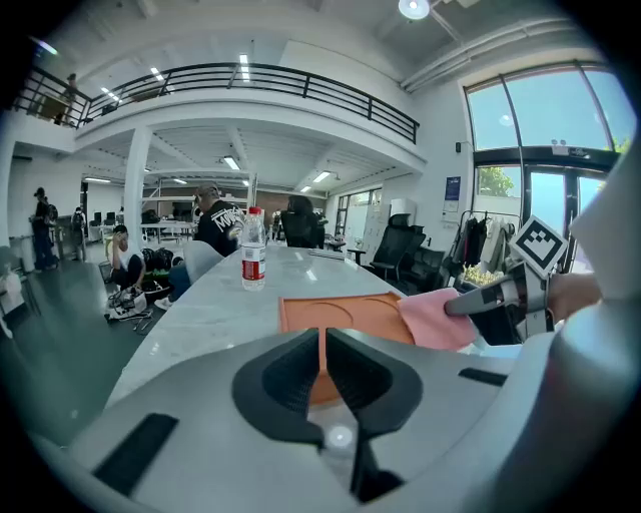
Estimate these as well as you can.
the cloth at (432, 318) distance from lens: 0.6 ft
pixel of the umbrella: Not found
